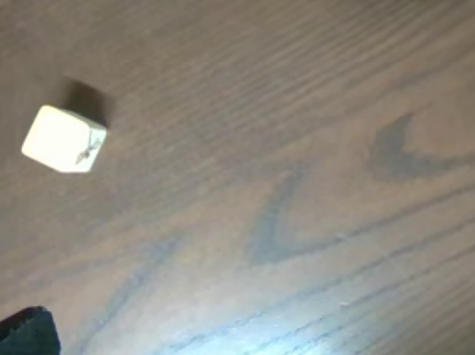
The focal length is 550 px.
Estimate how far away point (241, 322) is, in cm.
33.2
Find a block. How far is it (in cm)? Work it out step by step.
Location: (64, 138)
Edge pixels: (31, 126), (97, 155)
Size in pixels = sqrt((97 - 31)^2 + (155 - 126)^2) = 72 px
True size ≈ 4.0 cm
Depth = focal length * true size / size in pixels = 550 * 4.0 / 72 = 30.6 cm
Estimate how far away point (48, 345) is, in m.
0.093
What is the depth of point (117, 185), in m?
0.336
